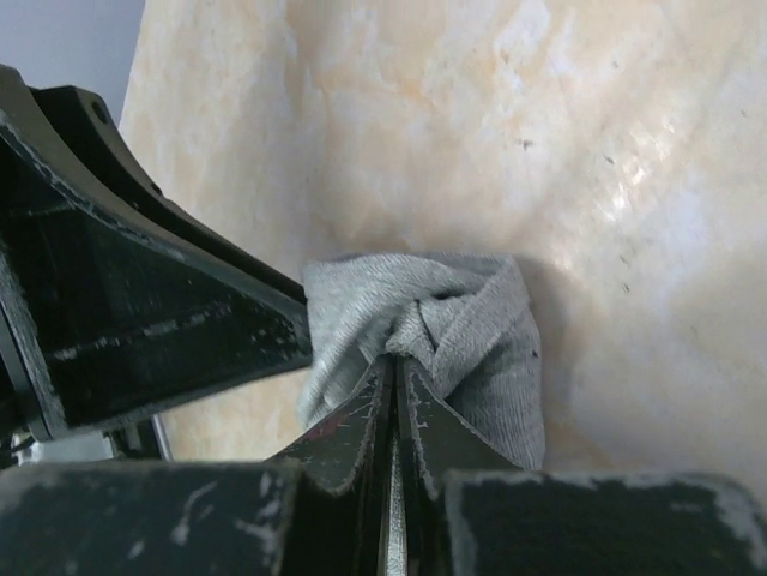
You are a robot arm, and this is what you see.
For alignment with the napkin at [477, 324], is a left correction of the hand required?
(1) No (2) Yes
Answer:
(1)
